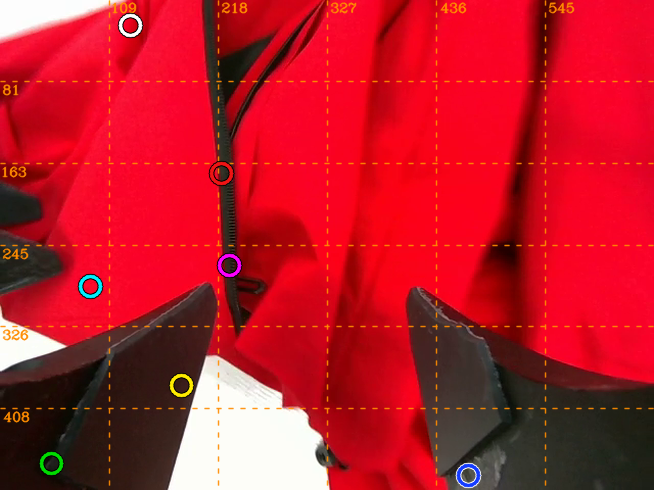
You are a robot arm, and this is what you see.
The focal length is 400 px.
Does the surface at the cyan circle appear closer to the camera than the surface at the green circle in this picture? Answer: Nope.
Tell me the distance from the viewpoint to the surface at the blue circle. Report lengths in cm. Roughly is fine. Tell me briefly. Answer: 9 cm or so.
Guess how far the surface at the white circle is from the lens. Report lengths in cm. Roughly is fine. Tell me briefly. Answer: Estimated at 22 cm.
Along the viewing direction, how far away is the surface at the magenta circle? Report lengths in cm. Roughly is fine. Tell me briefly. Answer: Close to 19 cm.
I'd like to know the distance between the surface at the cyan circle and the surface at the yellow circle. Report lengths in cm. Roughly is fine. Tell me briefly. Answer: Estimated: 12 cm.
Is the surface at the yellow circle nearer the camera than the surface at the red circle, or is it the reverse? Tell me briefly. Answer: It's the surface at the yellow circle.
